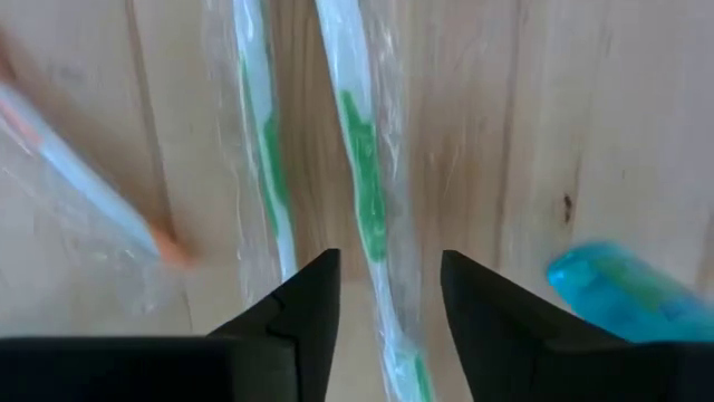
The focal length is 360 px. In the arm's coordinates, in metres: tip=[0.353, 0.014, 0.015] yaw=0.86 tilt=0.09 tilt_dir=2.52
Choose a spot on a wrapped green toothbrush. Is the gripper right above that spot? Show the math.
Wrapped green toothbrush: at (363, 179)
Spot straight below the gripper: (387, 234)
Gap right in the image ≈ -0.009 m
Gap up in the image ≈ 0.021 m
Image right, in the arm's axes = (cos(yaw), sin(yaw)) = (cos(0.86), sin(0.86)) = (0.652, 0.758)
Image up, in the arm's axes = (-sin(yaw), cos(yaw)) = (-0.758, 0.652)
Move = gap right * image right + gap up * image up = -0.009 * (0.652, 0.758) + 0.021 * (-0.758, 0.652) = (-0.022, 0.007) m
New position = tip + move = (0.353, 0.014) + (-0.022, 0.007) = (0.331, 0.021) m
Length of the move = sqrt((-0.022)^2 + 0.007^2) = 0.023 m
Lined up (within 0.02 m)? 0.023 >= 0.02, so no
